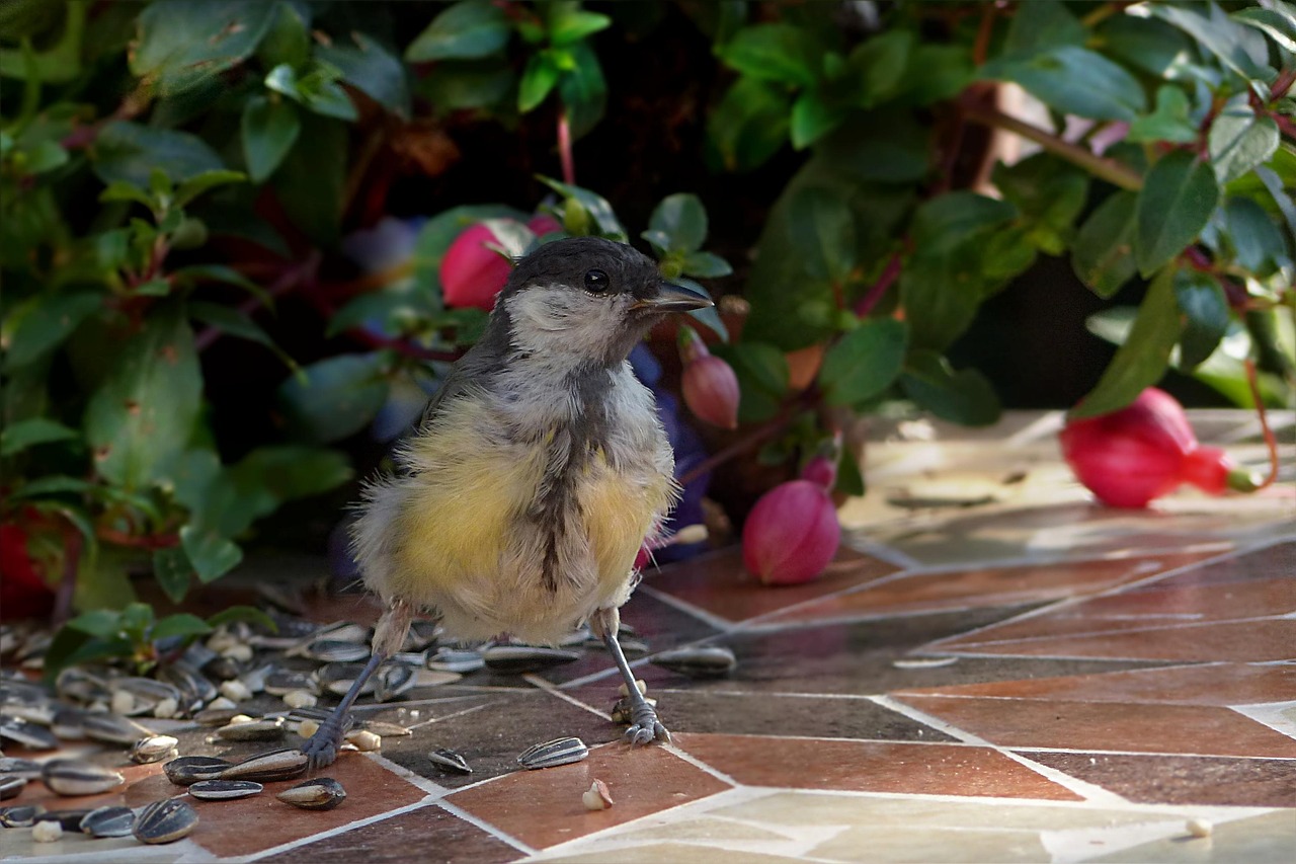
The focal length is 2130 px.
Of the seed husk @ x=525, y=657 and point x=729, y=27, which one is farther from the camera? point x=729, y=27
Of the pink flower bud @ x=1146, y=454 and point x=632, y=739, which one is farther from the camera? pink flower bud @ x=1146, y=454
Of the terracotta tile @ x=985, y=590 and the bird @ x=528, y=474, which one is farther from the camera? terracotta tile
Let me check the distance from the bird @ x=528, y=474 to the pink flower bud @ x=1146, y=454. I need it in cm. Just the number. 16.2
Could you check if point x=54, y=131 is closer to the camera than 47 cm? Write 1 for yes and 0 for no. 1
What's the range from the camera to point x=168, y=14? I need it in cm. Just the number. 33.9
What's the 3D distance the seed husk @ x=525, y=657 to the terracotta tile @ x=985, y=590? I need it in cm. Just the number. 8.5
